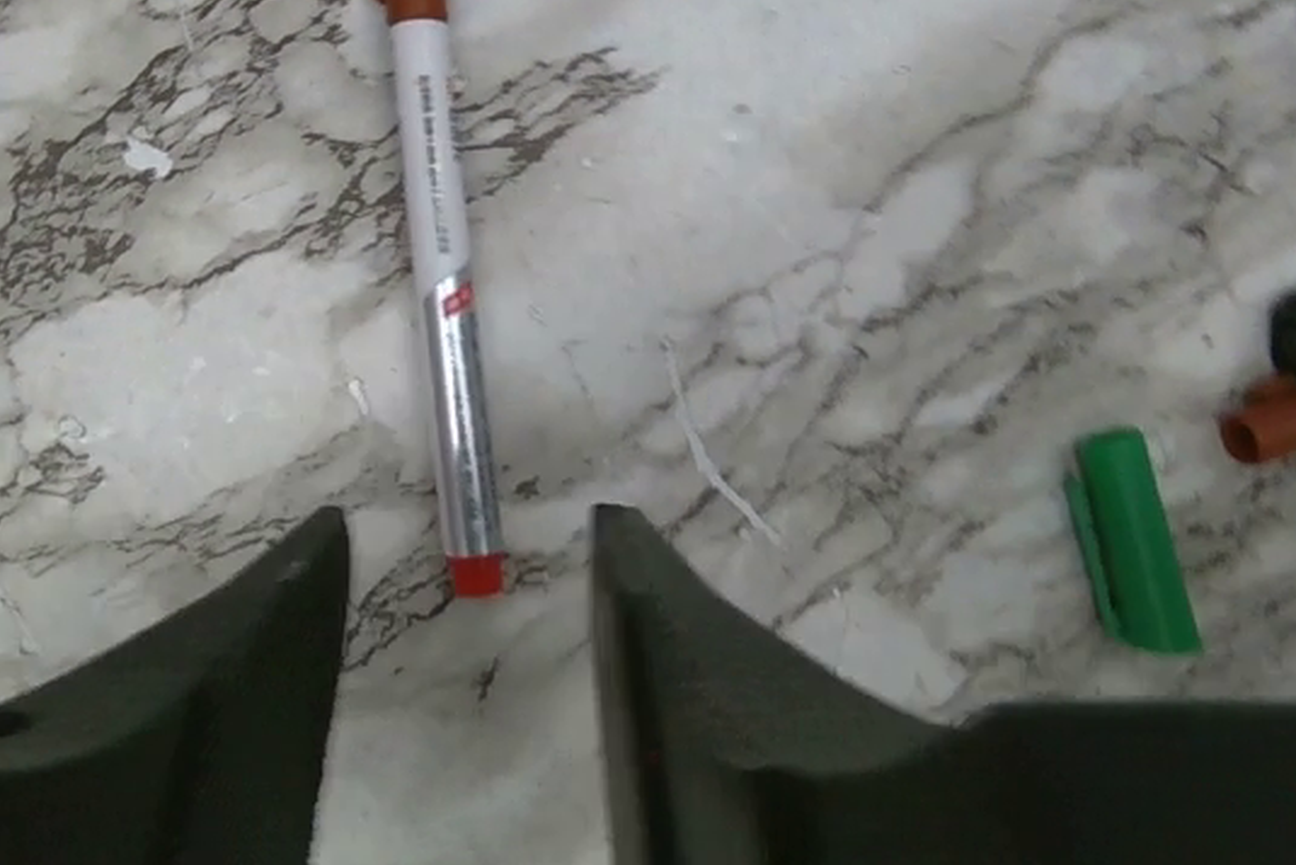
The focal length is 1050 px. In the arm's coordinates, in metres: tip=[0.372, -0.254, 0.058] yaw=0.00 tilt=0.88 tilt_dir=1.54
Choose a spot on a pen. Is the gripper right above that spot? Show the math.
Pen: pixel (480, 553)
Spot straight below the gripper: (471, 505)
Error right in the picture: about 0.002 m
Error up in the picture: about -0.009 m
Picture right, in the arm's axes = (cos(yaw), sin(yaw)) = (cos(0.00), sin(0.00)) = (1.000, 0.000)
Picture up, in the arm's axes = (-sin(yaw), cos(yaw)) = (0.000, 1.000)
Move = error right * picture right + error up * picture up = 0.002 * (1.000, 0.000) + (-0.009) * (0.000, 1.000) = (0.002, -0.009) m
Goal = tip + move = (0.372, -0.254) + (0.002, -0.009) = (0.374, -0.263) m
Length of the move = sqrt(0.002^2 + (-0.009)^2) = 0.009 m
Lined up (within 0.02 m)? 0.009 < 0.02, so yes
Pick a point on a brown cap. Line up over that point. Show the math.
Brown cap: pixel (1294, 415)
Spot straight below the gripper: (471, 505)
Error right in the picture: about 0.149 m
Error up in the picture: about 0.015 m
Picture right, in the arm's axes = (cos(yaw), sin(yaw)) = (cos(0.00), sin(0.00)) = (1.000, 0.000)
Picture up, in the arm's axes = (-sin(yaw), cos(yaw)) = (0.000, 1.000)
Move = error right * picture right + error up * picture up = 0.149 * (1.000, 0.000) + 0.015 * (0.000, 1.000) = (0.149, 0.015) m
Goal = tip + move = (0.372, -0.254) + (0.149, 0.015) = (0.521, -0.239) m
Length of the move = sqrt(0.149^2 + 0.015^2) = 0.150 m
Already lined up (within 0.02 m)? 0.150 >= 0.02, so no
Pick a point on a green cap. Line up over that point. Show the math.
Green cap: pixel (1115, 505)
Spot straight below the gripper: (471, 505)
Error right in the picture: about 0.116 m
Error up in the picture: about -0.001 m
Picture right, in the arm's axes = (cos(yaw), sin(yaw)) = (cos(0.00), sin(0.00)) = (1.000, 0.000)
Picture up, in the arm's axes = (-sin(yaw), cos(yaw)) = (0.000, 1.000)
Move = error right * picture right + error up * picture up = 0.116 * (1.000, 0.000) + (-0.001) * (0.000, 1.000) = (0.116, -0.001) m
Goal = tip + move = (0.372, -0.254) + (0.116, -0.001) = (0.488, -0.255) m
Length of the move = sqrt(0.116^2 + (-0.001)^2) = 0.116 m
Already lined up (within 0.02 m)? 0.116 >= 0.02, so no
